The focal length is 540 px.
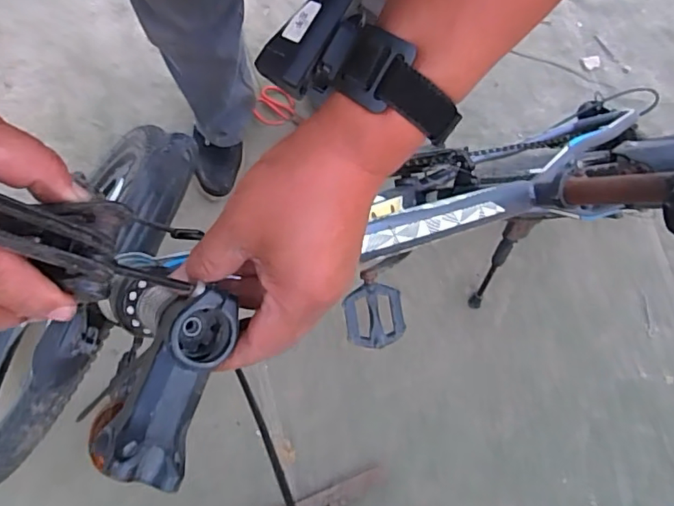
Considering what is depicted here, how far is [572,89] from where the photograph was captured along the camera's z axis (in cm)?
120.1

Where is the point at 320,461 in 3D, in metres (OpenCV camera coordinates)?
(-0.031, 0.366, 1.044)

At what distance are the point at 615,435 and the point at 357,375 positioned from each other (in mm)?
497

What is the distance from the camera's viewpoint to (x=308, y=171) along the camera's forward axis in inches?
10.40

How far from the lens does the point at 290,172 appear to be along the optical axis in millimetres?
269

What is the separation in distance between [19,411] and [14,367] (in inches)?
18.03

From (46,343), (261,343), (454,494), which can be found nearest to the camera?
(261,343)

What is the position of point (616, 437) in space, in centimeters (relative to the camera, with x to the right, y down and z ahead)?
(52.6, 33.5, 107.8)

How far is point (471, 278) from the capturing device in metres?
1.100

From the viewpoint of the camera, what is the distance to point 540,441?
1.080 m

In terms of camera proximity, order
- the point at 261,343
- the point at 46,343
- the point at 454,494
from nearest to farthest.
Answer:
1. the point at 261,343
2. the point at 46,343
3. the point at 454,494

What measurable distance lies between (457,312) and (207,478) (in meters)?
0.555

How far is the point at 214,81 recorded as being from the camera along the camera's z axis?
818 mm

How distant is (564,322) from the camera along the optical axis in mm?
1114

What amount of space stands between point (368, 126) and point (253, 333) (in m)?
0.123

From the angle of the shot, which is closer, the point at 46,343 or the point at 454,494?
the point at 46,343

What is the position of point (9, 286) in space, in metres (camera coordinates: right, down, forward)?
(-0.135, 0.012, 0.227)

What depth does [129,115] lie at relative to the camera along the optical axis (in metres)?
1.100

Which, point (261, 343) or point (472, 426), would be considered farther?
point (472, 426)

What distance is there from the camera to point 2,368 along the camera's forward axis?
36.36 inches

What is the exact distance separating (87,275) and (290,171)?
10.4 cm

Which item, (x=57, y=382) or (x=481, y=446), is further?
(x=481, y=446)

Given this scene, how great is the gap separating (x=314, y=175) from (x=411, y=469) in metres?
0.902
